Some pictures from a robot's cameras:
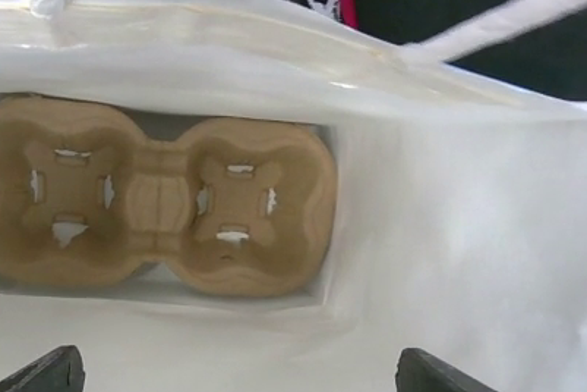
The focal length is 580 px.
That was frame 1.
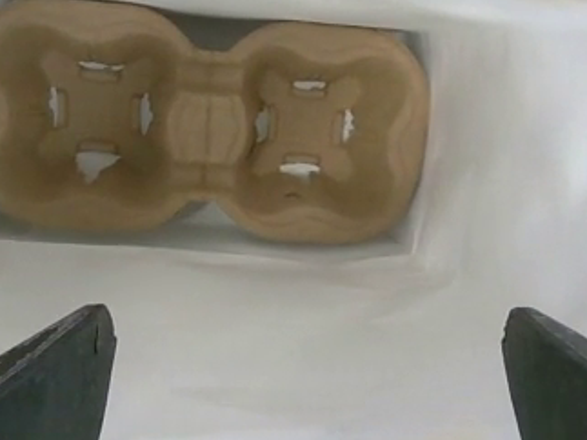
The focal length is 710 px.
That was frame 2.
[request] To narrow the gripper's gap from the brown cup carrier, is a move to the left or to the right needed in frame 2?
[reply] left
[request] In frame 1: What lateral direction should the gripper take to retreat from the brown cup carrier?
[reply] right
